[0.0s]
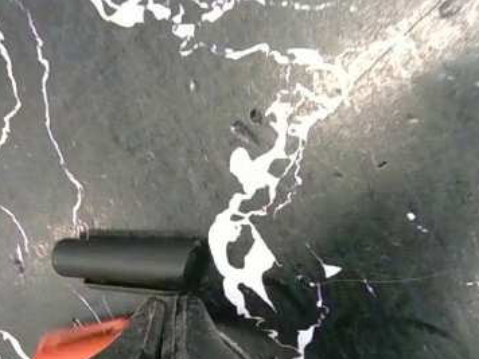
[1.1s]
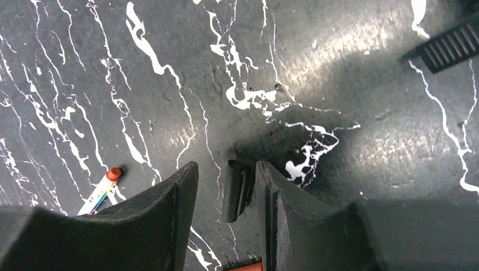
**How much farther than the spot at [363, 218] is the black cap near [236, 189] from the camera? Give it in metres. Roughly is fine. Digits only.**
0.12

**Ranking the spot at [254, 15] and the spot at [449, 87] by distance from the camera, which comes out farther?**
spot at [254, 15]

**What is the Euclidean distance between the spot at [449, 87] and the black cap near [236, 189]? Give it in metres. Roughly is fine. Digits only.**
0.12

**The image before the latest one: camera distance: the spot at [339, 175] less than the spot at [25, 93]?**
Yes

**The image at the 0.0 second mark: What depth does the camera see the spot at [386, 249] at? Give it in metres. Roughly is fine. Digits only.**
0.13

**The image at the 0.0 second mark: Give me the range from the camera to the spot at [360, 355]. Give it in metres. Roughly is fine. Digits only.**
0.14

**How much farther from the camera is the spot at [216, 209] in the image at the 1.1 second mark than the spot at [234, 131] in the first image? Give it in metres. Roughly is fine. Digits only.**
0.03

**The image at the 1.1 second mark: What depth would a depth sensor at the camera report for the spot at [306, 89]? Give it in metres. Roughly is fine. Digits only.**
0.13

